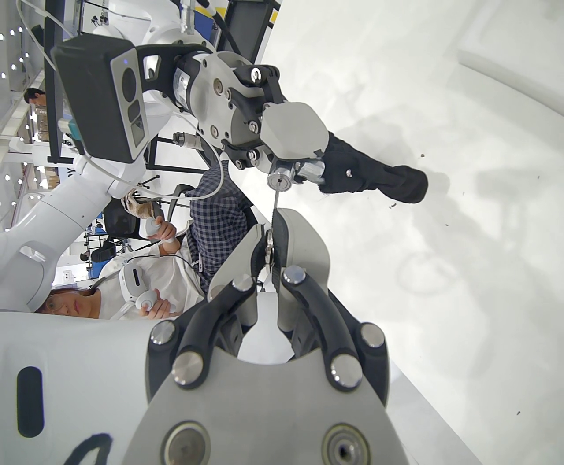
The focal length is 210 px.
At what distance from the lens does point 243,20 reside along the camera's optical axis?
91.5cm

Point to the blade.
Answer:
[276,208]

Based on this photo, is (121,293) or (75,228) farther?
(121,293)

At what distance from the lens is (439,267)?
0.991 feet

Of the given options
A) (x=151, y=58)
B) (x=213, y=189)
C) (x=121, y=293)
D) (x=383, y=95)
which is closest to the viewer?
(x=151, y=58)

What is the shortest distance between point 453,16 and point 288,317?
0.445m

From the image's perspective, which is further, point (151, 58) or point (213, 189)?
point (213, 189)

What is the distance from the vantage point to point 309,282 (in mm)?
79

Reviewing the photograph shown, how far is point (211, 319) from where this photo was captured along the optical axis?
0.069m

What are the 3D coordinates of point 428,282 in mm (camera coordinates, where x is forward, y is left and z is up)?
(314, -233, -91)

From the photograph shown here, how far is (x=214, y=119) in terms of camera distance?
18.6 cm

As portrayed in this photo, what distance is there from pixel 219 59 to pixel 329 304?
19.0 cm

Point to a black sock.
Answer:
(373, 173)

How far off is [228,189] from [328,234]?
421 millimetres

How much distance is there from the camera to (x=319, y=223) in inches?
17.71

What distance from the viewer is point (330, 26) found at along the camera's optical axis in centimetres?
39.2

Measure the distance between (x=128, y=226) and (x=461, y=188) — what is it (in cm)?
272.2

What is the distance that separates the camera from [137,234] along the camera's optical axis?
7.560 ft

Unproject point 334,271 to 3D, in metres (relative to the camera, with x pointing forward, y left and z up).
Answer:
(0.432, -0.118, -0.098)
